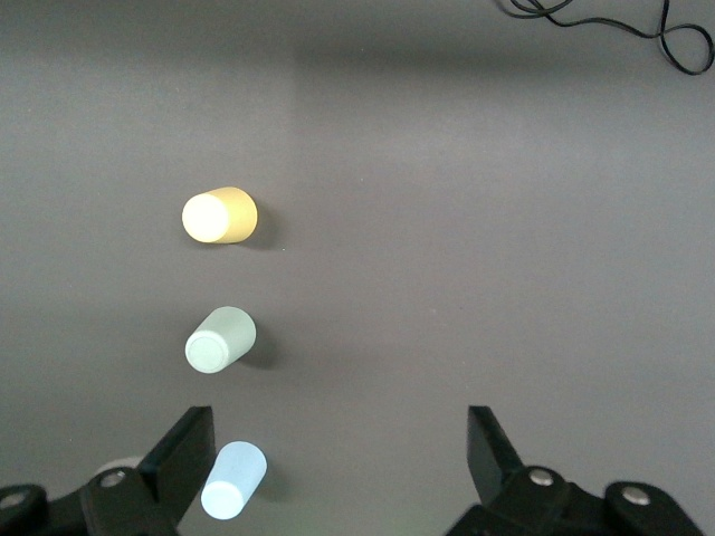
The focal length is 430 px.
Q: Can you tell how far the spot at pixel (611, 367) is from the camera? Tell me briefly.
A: I'd say 603 mm.
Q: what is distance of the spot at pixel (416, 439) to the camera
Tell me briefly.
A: About 633 mm from the camera.
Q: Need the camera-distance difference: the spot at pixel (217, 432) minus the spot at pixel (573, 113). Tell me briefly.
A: Looks like 97 mm.
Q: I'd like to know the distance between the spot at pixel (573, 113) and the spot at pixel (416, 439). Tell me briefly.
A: Straight line: 495 mm.
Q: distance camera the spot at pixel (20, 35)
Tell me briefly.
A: About 555 mm from the camera.
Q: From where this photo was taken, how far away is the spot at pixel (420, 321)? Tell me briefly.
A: It's about 601 mm away.
